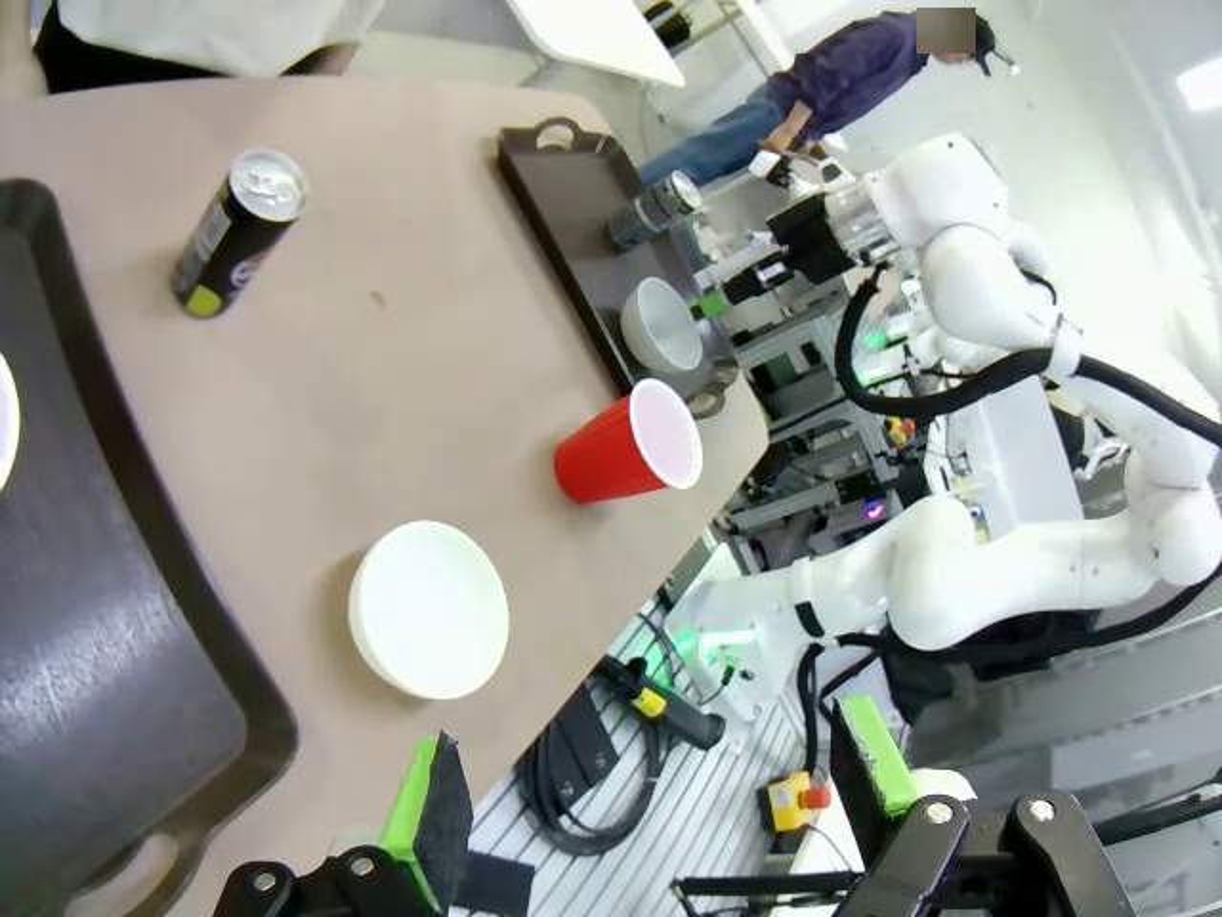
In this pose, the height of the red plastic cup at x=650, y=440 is 4.3in.
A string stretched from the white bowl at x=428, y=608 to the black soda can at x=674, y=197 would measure 22.4in.
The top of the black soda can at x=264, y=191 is 4.5in above the tabletop.
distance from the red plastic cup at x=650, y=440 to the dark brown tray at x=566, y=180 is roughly 16.3in
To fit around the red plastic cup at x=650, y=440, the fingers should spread 3.1in.
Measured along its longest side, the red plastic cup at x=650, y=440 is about 5.0in.
